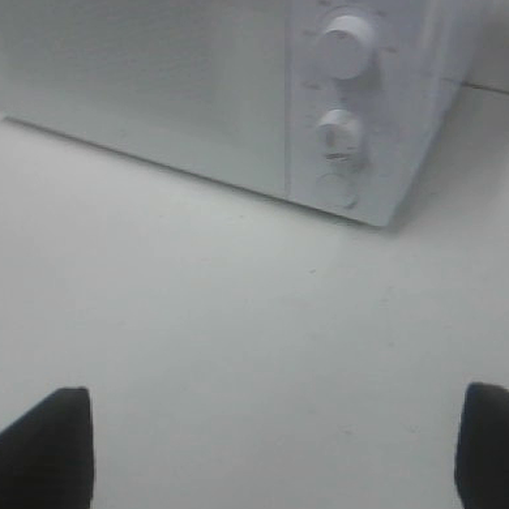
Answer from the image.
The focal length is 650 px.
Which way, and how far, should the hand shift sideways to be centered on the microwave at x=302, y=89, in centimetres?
right: 2.9 cm
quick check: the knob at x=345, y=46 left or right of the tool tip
right
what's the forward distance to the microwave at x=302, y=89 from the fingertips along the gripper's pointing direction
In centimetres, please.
approximately 39.4 cm
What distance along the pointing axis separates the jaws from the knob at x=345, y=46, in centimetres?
approximately 34.2 cm
